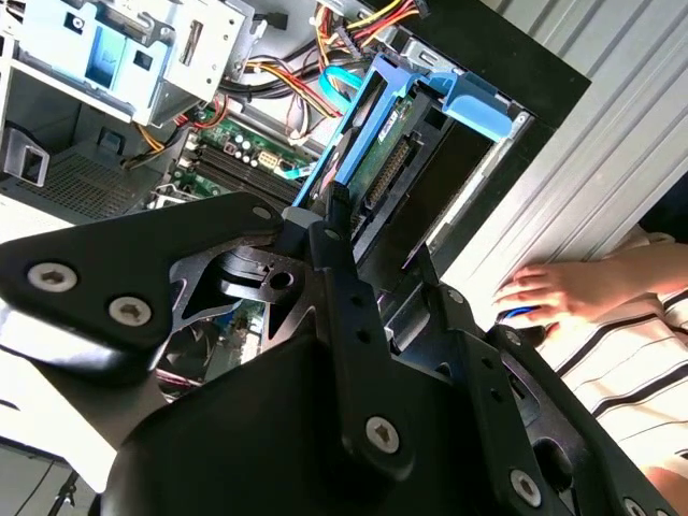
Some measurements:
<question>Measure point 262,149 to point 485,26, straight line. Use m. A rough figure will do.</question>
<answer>0.26</answer>
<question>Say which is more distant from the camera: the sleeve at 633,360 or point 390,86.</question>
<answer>sleeve at 633,360</answer>
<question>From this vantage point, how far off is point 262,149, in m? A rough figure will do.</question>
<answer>0.45</answer>
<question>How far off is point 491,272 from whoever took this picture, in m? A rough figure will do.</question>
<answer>0.55</answer>
